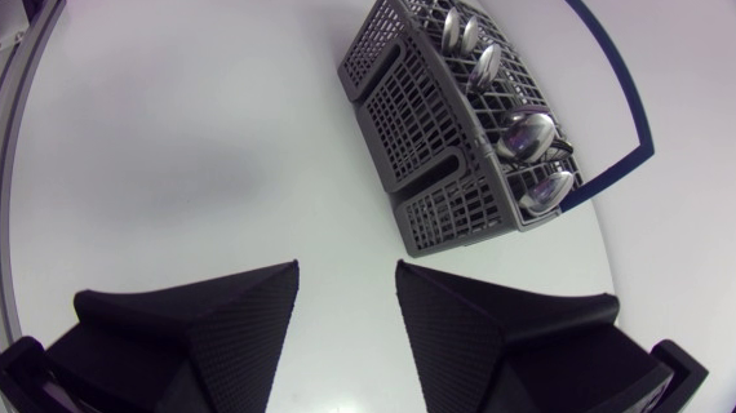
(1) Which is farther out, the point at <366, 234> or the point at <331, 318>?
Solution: The point at <366, 234>
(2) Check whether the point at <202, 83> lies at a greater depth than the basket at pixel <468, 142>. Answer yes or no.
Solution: Yes
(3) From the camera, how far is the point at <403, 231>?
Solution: Roughly 26 cm
